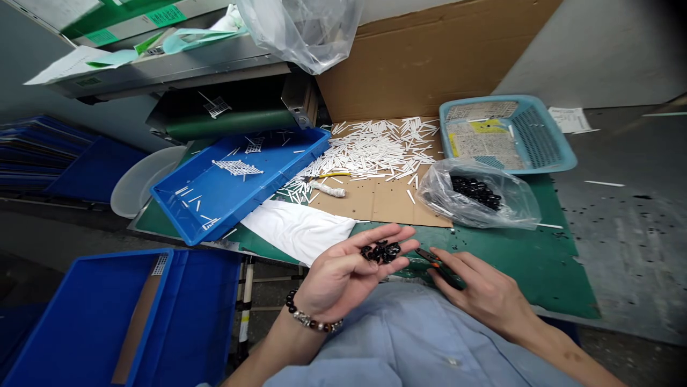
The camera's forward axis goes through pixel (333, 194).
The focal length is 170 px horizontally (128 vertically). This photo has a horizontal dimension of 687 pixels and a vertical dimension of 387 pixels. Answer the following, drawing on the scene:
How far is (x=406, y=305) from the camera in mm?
211

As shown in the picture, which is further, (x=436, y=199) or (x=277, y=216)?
(x=277, y=216)

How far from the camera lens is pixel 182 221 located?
1.854 ft

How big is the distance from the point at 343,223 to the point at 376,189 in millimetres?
151

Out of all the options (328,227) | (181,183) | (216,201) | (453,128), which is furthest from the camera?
(181,183)

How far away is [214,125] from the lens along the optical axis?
48.4 cm

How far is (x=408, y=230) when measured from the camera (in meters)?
0.21

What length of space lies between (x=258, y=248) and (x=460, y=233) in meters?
0.50

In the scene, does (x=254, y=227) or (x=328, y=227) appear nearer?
(x=328, y=227)

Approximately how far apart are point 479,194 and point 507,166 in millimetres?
147

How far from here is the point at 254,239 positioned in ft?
1.58

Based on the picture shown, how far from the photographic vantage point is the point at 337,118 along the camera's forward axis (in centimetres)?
58.5

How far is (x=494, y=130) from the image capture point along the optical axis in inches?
18.01

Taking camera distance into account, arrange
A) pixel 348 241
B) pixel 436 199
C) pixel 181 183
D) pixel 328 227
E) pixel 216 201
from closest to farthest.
pixel 348 241 < pixel 436 199 < pixel 328 227 < pixel 216 201 < pixel 181 183

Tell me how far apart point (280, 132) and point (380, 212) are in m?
0.53

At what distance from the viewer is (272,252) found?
1.488ft

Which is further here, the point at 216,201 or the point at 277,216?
the point at 216,201

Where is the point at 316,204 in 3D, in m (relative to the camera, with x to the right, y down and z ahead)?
(-0.047, 0.037, 0.477)

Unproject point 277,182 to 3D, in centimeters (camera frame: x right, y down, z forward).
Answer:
(-17.7, -5.3, 54.4)

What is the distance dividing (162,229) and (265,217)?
41.8 cm

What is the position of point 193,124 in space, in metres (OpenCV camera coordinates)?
(-0.411, -0.273, 0.503)

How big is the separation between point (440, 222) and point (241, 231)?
531 mm

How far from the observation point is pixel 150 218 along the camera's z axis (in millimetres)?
636
